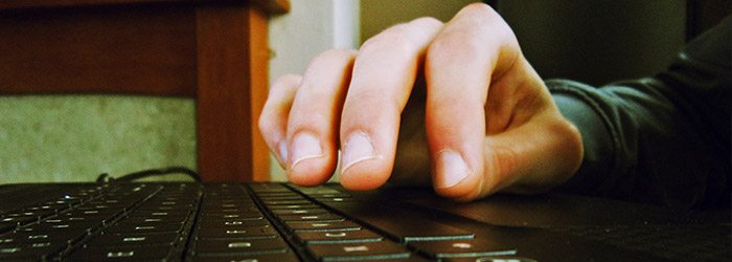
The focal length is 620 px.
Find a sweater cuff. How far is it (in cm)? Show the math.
Position in the image: (590, 138)
Edge pixels: (573, 83), (598, 192)
Size in the image = sqrt((598 - 573)^2 + (192 - 83)^2) = 112 px
Actual size: about 7.5 cm
Distance from the camera = focal length * actual size / size in the image = 620 * 7.5 / 112 = 41.5 cm
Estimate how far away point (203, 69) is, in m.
0.620
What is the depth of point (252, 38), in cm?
62.0
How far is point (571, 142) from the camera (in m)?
0.363
